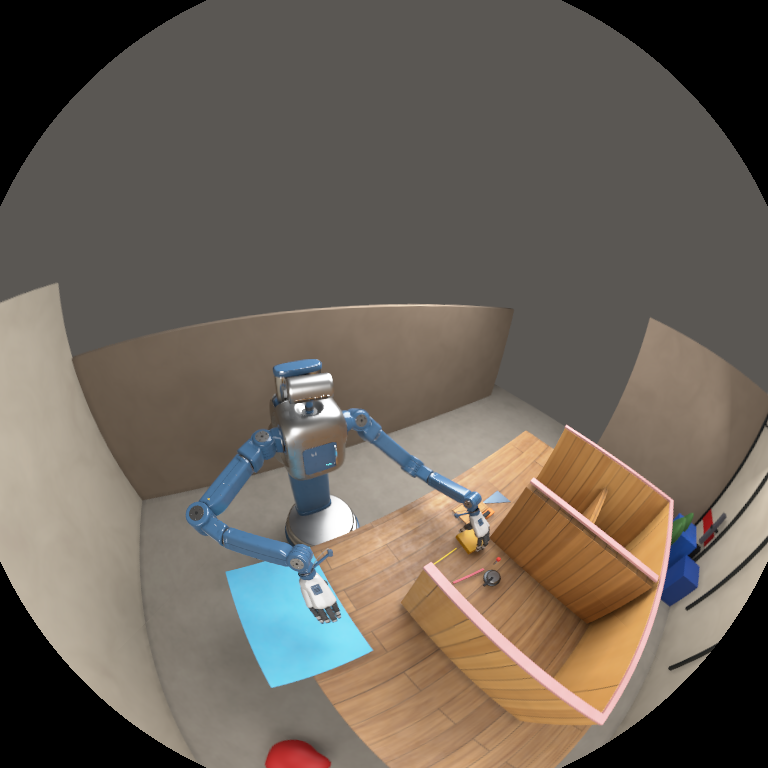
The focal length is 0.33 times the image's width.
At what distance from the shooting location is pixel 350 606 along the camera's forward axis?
874 millimetres

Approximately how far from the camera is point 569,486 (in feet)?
4.66

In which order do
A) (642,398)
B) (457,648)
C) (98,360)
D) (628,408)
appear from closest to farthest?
(457,648), (98,360), (642,398), (628,408)

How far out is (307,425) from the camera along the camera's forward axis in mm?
1106

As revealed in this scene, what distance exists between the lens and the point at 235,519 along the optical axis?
180.8 centimetres

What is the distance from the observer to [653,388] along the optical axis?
5.831ft

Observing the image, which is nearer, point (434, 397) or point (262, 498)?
point (262, 498)

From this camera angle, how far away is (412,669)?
1.939ft

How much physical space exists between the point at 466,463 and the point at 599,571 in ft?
7.09

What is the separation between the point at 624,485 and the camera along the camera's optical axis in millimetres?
1042

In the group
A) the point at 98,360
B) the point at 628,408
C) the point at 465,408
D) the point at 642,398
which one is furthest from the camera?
the point at 465,408

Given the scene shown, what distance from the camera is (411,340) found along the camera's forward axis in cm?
269.7

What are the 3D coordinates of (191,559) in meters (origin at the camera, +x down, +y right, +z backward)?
(1.458, -1.599, -1.324)

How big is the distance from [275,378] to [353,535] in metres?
0.95

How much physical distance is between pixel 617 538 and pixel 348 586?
6.111 feet

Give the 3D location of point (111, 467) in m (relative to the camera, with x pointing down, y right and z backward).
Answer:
(0.735, -2.398, -1.221)

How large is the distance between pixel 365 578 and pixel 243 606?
0.64 meters

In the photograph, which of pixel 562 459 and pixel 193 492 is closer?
pixel 562 459

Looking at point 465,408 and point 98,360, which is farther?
point 465,408

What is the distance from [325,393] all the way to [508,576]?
1.39 meters

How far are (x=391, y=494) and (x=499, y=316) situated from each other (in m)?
2.88

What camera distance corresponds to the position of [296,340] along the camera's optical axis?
6.547 feet

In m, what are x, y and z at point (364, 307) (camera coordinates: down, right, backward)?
(-0.685, -0.175, -2.209)
